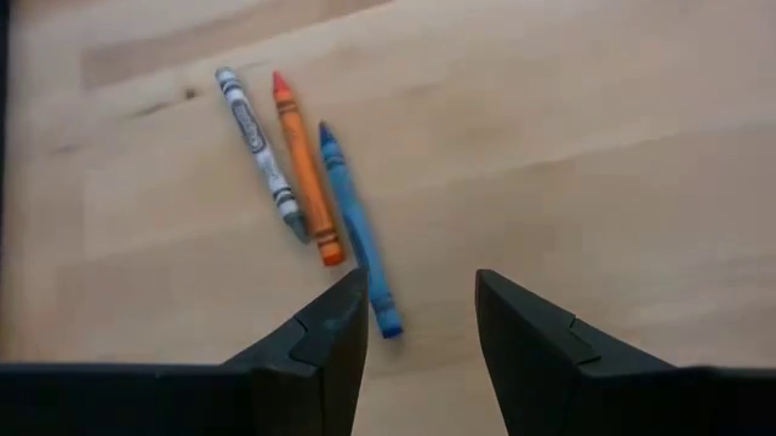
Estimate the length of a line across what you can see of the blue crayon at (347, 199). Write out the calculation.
Actual span ~ 9.3 cm
Edge pixels: (321, 121), (394, 336)
Span in the image = sqrt((394 - 321)**2 + (336 - 121)**2) = 227 px
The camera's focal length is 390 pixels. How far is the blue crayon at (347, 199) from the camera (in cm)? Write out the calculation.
Depth = focal length * actual span / span in the image = 390 * 9.3 / 227 = 16.0 cm
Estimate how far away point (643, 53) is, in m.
0.15
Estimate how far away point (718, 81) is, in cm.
13.9
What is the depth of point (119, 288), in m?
0.18
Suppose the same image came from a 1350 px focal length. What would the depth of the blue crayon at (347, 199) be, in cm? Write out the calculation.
Depth = focal length * actual span / span in the image = 1350 * 9.3 / 227 = 55.3 cm
